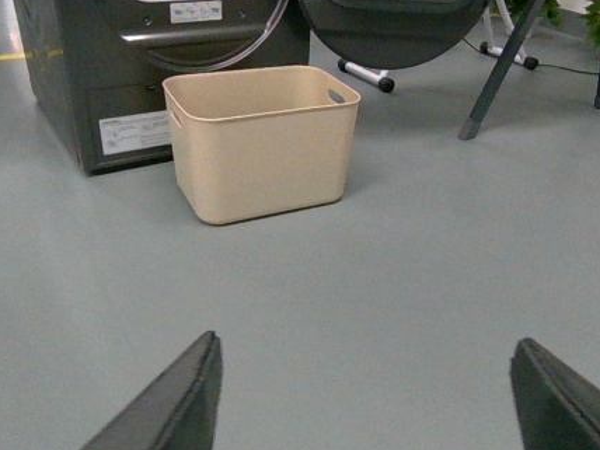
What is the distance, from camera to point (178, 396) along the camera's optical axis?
0.263 ft

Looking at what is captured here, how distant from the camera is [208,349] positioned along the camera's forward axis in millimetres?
92

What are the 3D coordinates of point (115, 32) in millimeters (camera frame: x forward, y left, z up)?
(1209, 392, 408)

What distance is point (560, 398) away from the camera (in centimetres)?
8.1

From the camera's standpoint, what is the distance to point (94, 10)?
1.170 meters

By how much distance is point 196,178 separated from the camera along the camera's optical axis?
114.8cm

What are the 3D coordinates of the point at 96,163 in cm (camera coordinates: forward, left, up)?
(131.9, 47.6, 14.3)

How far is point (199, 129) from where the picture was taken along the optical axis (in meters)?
1.089

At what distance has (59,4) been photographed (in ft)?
3.718

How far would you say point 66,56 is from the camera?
1.183m

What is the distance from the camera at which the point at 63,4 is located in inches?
44.70
